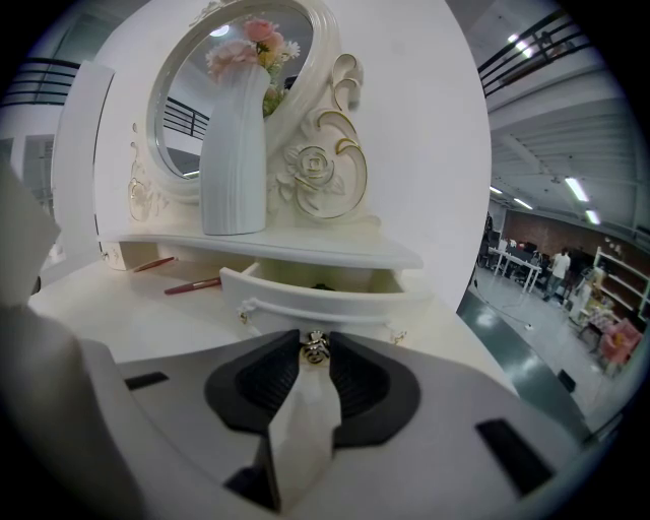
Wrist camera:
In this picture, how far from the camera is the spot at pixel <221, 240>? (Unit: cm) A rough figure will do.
The spot at pixel <221, 240> sits about 15 cm away.
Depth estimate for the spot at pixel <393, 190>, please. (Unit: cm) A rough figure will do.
The camera is 23 cm from the spot at pixel <393, 190>.
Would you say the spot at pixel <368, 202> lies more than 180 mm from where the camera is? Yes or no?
Yes.
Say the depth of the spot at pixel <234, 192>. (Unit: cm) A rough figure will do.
Estimated at 16 cm.
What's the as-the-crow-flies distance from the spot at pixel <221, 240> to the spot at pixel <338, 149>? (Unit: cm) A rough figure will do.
21 cm or so.
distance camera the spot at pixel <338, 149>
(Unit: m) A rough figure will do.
Approximately 0.21 m.
